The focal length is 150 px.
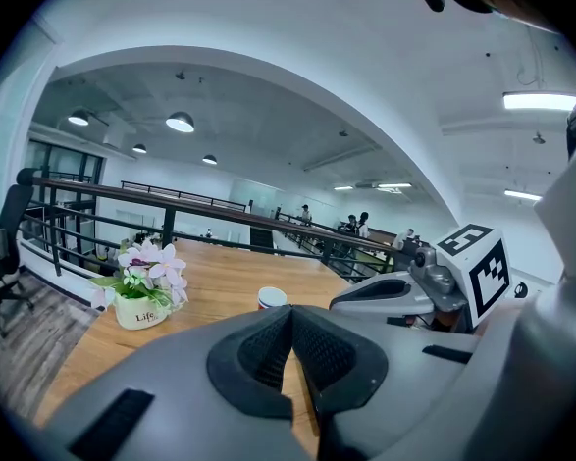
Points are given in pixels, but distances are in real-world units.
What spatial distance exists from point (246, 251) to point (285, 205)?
5.87 metres

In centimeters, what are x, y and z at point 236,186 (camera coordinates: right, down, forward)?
(-216.9, -187.1, 601.2)

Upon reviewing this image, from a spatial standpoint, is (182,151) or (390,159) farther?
(182,151)

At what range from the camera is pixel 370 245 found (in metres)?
1.49

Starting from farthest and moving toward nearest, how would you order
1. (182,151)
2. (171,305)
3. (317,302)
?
1. (182,151)
2. (317,302)
3. (171,305)

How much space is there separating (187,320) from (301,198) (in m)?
6.64

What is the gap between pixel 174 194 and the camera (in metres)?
5.29

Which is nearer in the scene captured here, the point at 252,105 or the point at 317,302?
the point at 317,302

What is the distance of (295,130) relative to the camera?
158.25 inches

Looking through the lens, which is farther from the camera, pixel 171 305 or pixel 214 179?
pixel 214 179

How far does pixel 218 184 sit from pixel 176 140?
8.404 feet

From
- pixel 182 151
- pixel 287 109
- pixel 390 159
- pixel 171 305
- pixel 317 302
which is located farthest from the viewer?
pixel 182 151

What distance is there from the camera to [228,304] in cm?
40.3

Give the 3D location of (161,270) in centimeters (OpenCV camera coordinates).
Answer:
(-22.2, 6.8, 20.8)

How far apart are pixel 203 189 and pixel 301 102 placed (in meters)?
4.99

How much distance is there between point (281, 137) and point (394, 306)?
555.9cm

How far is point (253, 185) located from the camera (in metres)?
6.17

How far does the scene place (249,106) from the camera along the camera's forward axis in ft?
10.48

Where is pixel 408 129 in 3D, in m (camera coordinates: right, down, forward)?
(1.549, -1.318, 1.381)

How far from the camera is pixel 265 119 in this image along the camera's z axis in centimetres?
370.0

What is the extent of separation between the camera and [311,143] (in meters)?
4.55

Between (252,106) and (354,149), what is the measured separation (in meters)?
3.10

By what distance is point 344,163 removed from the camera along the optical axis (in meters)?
4.95
